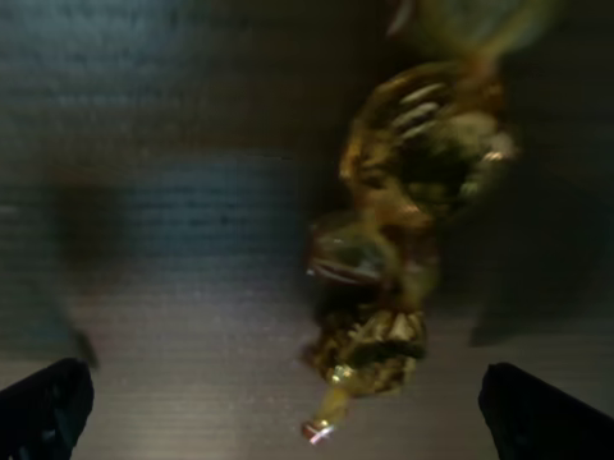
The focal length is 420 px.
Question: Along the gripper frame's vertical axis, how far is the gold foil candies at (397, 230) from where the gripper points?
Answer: up: 1.7in

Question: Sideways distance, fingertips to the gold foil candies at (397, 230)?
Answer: right: 0.7in

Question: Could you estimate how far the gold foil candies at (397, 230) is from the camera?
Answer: about 2.7in

